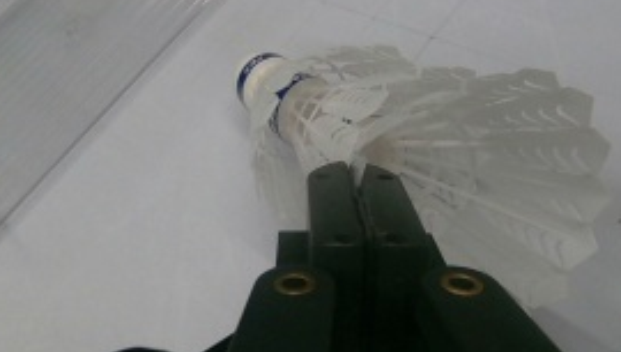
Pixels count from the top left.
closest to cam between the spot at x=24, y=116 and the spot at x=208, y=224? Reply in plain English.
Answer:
Closer: the spot at x=208, y=224
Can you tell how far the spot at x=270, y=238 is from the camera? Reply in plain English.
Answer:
It's roughly 7.2 inches from the lens.
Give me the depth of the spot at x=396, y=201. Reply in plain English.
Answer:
Maybe 3.8 inches.
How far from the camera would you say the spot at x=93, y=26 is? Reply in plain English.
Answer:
It's 11.4 inches away.
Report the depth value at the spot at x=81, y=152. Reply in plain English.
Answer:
That's 9.4 inches.
